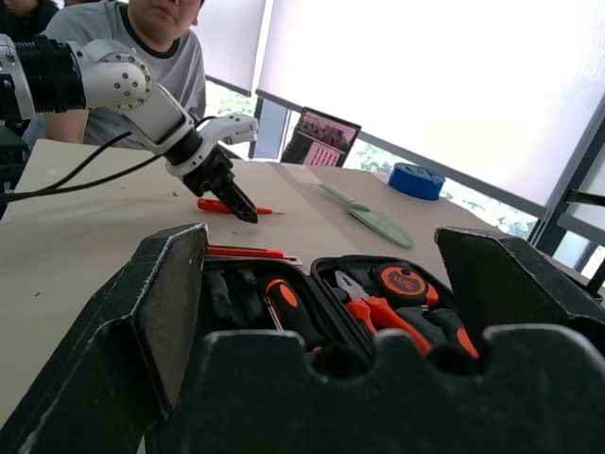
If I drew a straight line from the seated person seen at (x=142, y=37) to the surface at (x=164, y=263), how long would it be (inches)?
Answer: approx 38.5 in
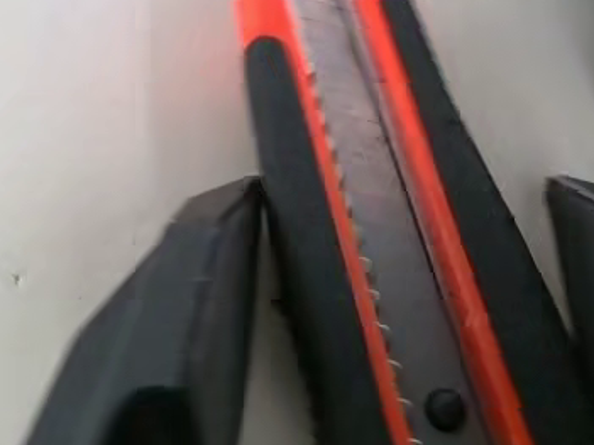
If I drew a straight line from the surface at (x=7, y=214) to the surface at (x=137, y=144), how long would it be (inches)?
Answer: approx 0.9 in
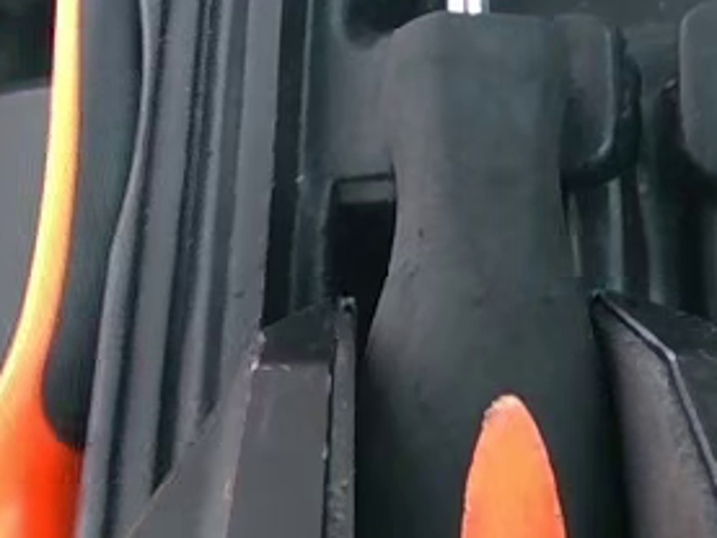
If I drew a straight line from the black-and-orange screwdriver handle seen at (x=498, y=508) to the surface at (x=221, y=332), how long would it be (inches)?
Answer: approx 1.7 in
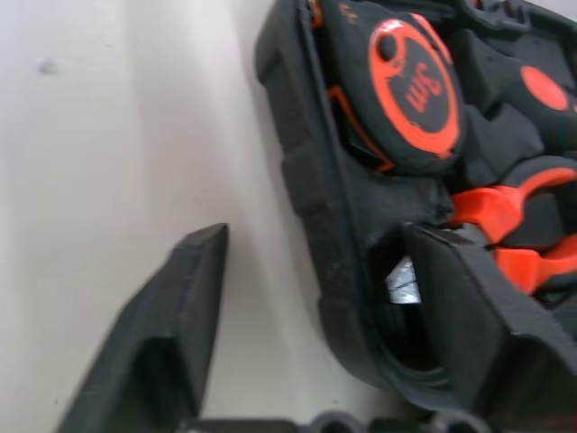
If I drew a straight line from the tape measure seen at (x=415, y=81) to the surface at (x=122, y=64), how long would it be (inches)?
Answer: approx 3.6 in
